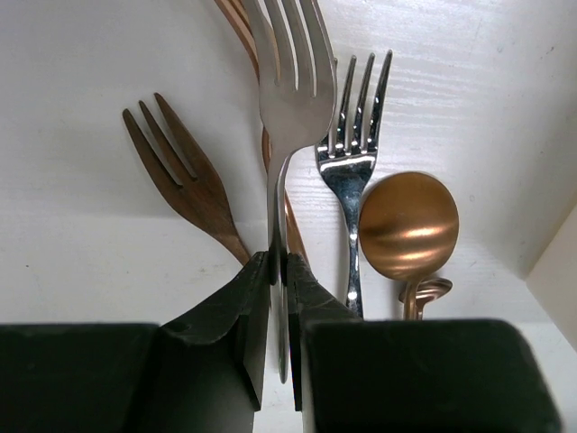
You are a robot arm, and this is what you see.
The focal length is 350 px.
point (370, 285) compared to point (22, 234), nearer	point (22, 234)
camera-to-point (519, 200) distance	179 mm
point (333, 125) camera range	142 mm
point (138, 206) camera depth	152 mm
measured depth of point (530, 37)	137 mm
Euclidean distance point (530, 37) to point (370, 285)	133 mm
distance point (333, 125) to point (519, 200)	110 mm
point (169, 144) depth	139 mm
